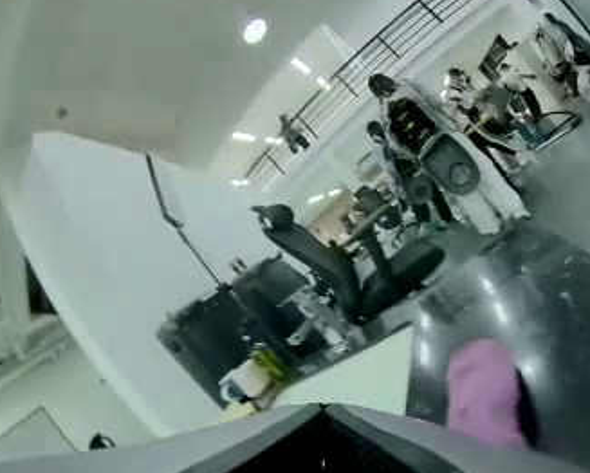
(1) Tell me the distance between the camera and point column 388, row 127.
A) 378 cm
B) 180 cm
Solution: B)
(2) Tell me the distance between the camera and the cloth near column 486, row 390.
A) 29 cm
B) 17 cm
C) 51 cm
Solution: B)
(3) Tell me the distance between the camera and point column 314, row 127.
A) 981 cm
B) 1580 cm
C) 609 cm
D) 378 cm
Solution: C)
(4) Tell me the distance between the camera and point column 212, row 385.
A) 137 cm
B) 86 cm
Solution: A)
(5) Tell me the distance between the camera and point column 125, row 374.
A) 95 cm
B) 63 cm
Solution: A)
